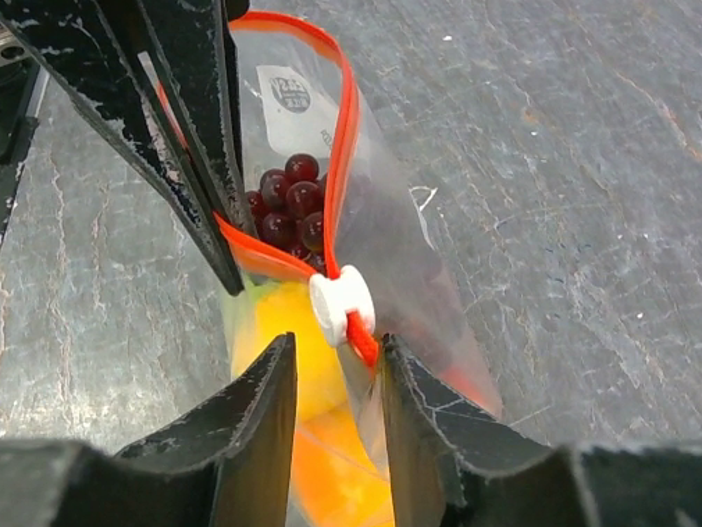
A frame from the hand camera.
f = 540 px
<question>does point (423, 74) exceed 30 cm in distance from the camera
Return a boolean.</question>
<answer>True</answer>
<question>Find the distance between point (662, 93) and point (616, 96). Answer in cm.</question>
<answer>Around 5.3 cm</answer>
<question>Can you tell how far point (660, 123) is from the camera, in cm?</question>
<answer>Around 52.9 cm</answer>
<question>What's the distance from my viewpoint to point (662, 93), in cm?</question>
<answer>Around 55.3 cm</answer>
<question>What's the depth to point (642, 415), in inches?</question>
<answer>Around 14.7 in</answer>
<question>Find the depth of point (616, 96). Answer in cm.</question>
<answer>Around 54.3 cm</answer>
